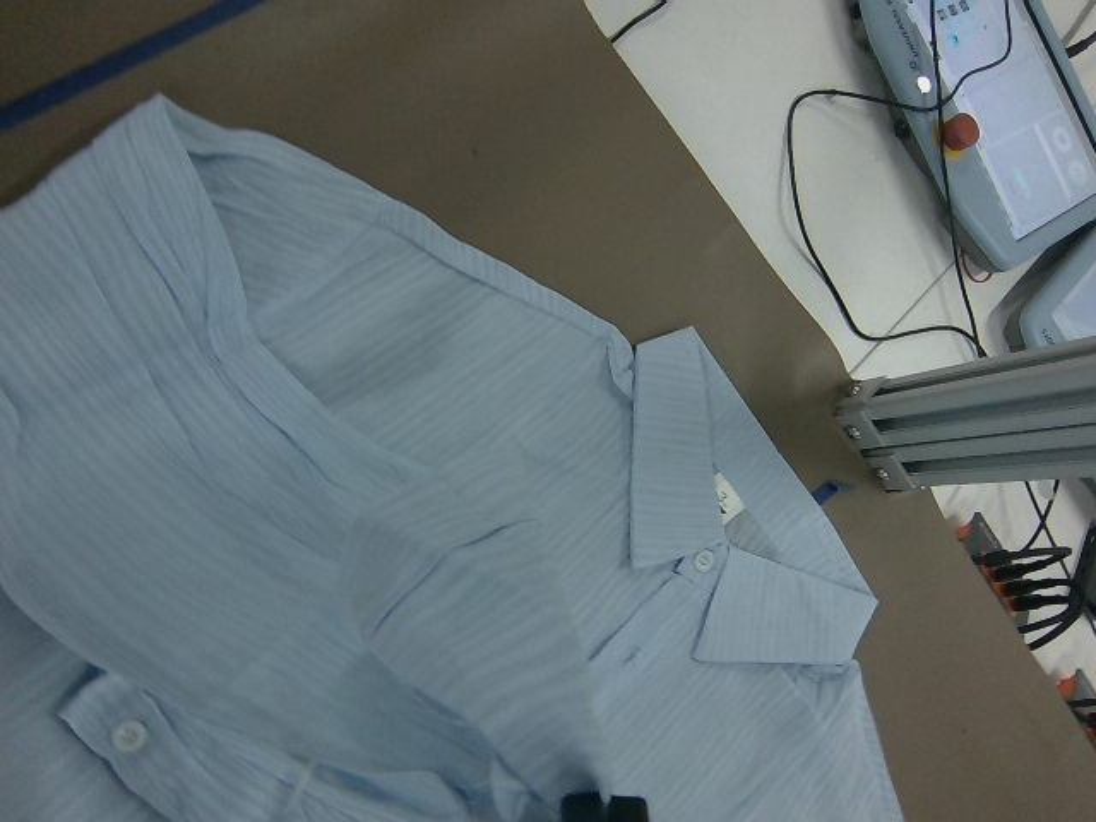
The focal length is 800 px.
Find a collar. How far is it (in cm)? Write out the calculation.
Location: (793, 600)
Opposite edges: (633, 397), (811, 663)
Apparent size = √((811 - 633)² + (663 - 397)²) = 320 px
Physical size ≈ 18.1 cm
Distance = focal length × physical size / apparent size = 800 × 18.1 / 320 = 45.3 cm
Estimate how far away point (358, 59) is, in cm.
39.8
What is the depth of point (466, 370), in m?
0.40
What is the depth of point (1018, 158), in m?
0.71
